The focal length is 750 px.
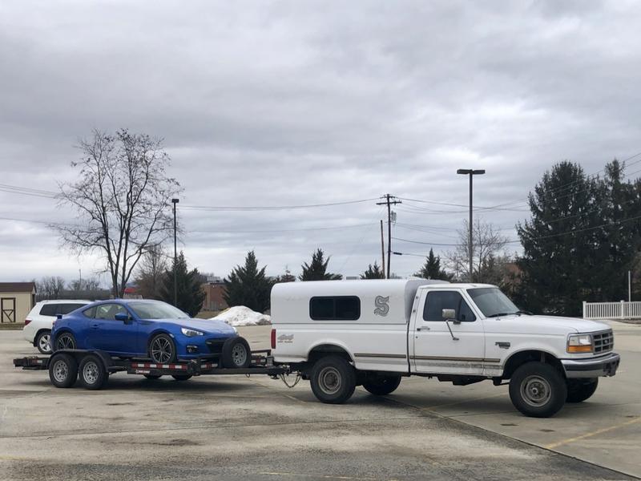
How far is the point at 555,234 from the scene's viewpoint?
5909 centimetres

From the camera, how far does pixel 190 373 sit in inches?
548

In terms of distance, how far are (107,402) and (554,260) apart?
165 ft

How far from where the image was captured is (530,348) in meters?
11.3

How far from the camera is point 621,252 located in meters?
58.9

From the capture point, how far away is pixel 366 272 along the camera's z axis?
65.4m

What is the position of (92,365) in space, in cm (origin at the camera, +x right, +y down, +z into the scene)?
(-460, 253, 1523)

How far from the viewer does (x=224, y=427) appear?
10.7 m

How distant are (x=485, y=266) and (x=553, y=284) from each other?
16.9 meters

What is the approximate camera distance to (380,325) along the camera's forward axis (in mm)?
12680

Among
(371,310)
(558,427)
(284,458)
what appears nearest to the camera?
(284,458)

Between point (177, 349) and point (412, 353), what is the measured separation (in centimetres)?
467

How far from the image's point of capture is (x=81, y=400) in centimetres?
1376

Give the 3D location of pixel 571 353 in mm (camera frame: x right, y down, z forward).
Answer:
(3661, 1641, 11000)

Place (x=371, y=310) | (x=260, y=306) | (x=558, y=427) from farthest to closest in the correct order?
1. (x=260, y=306)
2. (x=371, y=310)
3. (x=558, y=427)

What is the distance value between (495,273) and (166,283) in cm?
3303

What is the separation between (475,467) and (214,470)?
9.25ft

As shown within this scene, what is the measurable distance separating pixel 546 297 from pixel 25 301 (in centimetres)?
4996

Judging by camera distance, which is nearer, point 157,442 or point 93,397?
point 157,442

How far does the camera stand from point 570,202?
196ft

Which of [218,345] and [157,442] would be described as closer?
[157,442]

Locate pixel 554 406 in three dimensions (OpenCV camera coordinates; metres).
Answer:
(3.43, 2.43, 11.09)

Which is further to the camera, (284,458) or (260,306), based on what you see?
(260,306)
